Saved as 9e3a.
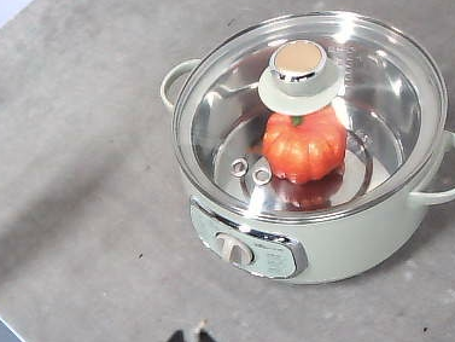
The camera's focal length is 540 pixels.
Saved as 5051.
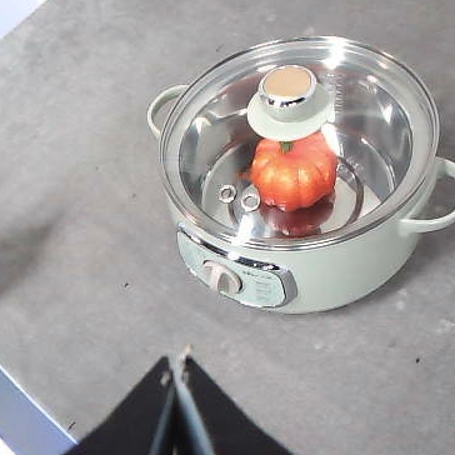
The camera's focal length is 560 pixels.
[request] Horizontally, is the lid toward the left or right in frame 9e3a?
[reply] right
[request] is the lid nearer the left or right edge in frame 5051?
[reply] right
